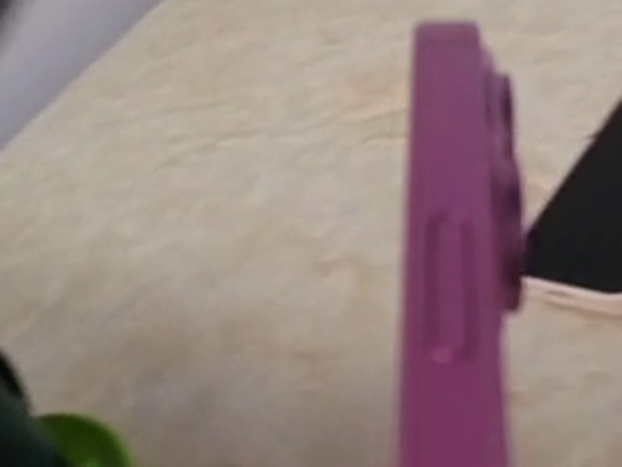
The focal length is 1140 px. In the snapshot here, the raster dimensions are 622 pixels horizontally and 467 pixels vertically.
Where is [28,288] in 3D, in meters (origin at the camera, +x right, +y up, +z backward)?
(-0.170, -0.032, -0.684)

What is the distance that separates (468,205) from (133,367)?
501 millimetres

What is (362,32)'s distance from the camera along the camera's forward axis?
73.1 cm

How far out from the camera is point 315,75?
0.718m

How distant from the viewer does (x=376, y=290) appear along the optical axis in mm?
539

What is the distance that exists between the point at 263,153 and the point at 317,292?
0.143 meters

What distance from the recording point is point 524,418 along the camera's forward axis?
17.37 inches

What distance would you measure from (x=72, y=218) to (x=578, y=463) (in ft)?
1.339

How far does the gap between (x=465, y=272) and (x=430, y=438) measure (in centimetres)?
1.8

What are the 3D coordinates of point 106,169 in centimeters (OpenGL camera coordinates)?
(-13.4, 4.2, -75.2)

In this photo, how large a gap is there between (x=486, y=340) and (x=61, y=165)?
0.729 meters

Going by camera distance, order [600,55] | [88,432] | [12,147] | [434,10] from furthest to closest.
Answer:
1. [12,147]
2. [434,10]
3. [600,55]
4. [88,432]

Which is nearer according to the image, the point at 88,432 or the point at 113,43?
the point at 88,432

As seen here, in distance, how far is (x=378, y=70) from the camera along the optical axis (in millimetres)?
687

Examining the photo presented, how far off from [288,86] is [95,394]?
245 millimetres

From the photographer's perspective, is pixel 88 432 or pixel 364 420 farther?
pixel 88 432

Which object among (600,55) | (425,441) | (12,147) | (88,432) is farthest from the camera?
(12,147)

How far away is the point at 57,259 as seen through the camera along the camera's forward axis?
69.5cm

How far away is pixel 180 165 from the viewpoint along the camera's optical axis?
711 millimetres

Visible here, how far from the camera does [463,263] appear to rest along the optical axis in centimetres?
8.9

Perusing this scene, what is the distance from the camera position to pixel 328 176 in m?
0.627

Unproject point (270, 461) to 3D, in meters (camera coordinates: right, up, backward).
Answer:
(-0.018, -0.098, -0.487)
